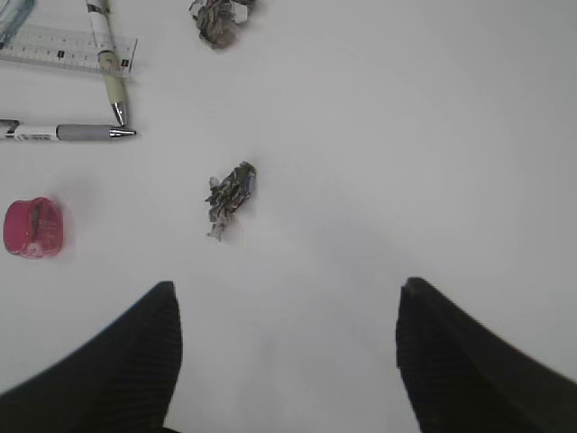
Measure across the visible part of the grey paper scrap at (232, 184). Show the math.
Real span ~ 4.5 cm
Edge pixels: (209, 217), (248, 163)
Apparent span = sqrt((248 - 209)**2 + (217 - 163)**2) = 67 px
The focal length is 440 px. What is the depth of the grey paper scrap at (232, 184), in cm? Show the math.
Distance = focal length * real span / apparent span = 440 * 4.5 / 67 = 29.6 cm
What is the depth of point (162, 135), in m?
0.320
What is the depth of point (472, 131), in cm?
29.2
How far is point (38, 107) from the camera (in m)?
0.334
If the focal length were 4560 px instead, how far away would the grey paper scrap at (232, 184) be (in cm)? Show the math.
Distance = focal length * real span / apparent span = 4560 * 4.5 / 67 = 306.3 cm
